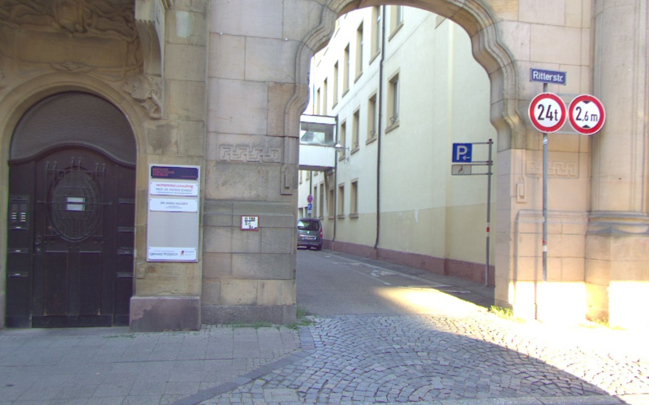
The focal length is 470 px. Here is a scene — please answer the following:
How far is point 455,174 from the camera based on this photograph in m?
11.9

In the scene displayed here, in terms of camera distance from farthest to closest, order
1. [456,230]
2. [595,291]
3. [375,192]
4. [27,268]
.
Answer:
[375,192] → [456,230] → [595,291] → [27,268]

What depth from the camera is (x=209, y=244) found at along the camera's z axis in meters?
6.37

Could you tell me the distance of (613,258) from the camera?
6.95 m

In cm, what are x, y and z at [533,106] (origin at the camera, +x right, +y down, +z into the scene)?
(315, -138, 719)

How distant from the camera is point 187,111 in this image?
6056 mm

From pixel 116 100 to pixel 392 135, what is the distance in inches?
463

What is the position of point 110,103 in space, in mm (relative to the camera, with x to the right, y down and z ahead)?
(-2698, -1209, 5908)

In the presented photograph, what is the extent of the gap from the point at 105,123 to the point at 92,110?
1617 mm

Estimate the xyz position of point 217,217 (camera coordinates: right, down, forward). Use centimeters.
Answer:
(-147, 20, 639)

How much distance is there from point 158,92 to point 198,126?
2.06 feet

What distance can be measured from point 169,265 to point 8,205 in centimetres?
218

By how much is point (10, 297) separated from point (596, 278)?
817 centimetres

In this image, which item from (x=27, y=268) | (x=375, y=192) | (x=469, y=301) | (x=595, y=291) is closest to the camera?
(x=27, y=268)

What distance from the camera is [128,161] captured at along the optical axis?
6211 mm

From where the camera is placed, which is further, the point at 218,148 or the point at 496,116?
the point at 496,116

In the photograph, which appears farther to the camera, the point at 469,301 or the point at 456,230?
the point at 456,230

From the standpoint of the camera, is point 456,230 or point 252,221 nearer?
point 252,221

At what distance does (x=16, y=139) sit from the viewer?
6603mm

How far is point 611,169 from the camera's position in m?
7.19

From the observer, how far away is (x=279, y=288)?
6560 millimetres

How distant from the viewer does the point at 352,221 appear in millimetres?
21803

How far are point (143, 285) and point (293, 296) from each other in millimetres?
2796
